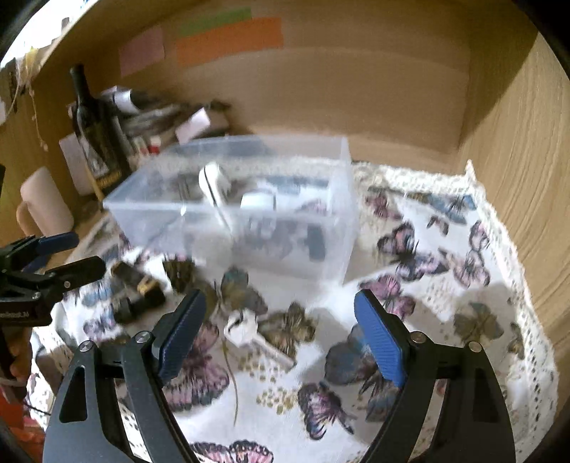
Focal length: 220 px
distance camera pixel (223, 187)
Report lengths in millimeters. 266
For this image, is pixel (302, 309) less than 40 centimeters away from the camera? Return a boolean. true
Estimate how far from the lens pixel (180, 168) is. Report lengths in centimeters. 32.2
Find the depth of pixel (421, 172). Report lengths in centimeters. 27.6
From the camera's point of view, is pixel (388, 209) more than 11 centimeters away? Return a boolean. true
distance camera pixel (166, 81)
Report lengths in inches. 12.6
